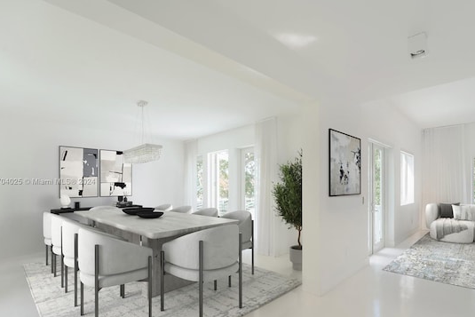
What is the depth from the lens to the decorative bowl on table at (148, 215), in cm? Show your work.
Opposite edges: (136, 215), (163, 213)
Actual size across the line of sight ~ 35.4 cm
Size in the image = sqrt((163 - 136)**2 + (215 - 213)**2) = 27 px
Focal length ~ 260 px
Depth = focal length * actual size / size in the image = 260 * 35.4 / 27 = 340.9 cm
